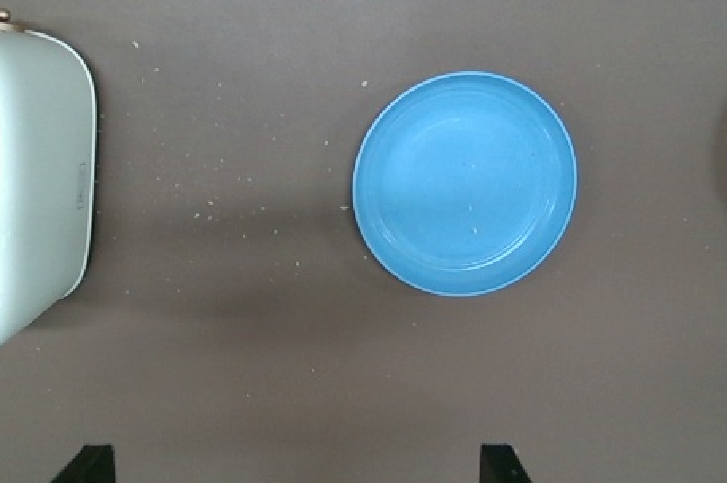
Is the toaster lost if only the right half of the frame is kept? yes
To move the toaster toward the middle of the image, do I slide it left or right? right
